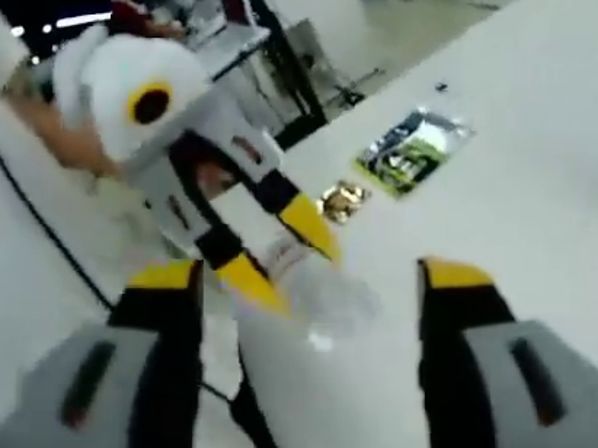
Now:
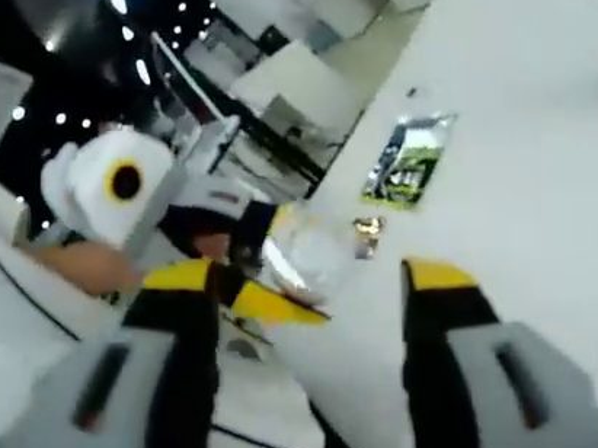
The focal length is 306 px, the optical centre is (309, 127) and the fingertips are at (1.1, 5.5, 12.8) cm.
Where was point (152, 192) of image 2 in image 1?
[172, 118]
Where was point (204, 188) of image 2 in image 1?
[229, 130]
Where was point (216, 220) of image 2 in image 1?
[226, 162]
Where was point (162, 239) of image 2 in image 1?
[164, 162]
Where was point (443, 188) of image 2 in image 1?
[435, 190]
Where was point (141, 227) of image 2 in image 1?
[147, 149]
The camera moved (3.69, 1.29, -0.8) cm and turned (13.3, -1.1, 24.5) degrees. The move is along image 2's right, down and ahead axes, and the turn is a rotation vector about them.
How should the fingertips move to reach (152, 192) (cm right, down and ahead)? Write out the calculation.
Match in image 1: (172, 118)
Lens distortion: too large to triangulate
Depth ≈ 17.7 cm
Right of the camera ≈ -10.3 cm
Down from the camera ≈ 4.3 cm
Offset = (right, down, depth) − fingertips = (-10.3, 4.3, 17.7) − (1.1, 5.5, 12.8) = (-11.4, -1.2, 4.9) cm
If I closed now, would that point be between the fingertips? no
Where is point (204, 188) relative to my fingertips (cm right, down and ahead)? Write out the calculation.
Match in image 1: (229, 130)
Lens distortion: too large to triangulate
Depth ≈ 19.8 cm
Right of the camera ≈ -7.2 cm
Down from the camera ≈ 4.2 cm
Offset = (right, down, depth) − fingertips = (-7.2, 4.2, 19.8) − (1.1, 5.5, 12.8) = (-8.3, -1.3, 7.0) cm
If I closed now, would that point be between the fingertips? no
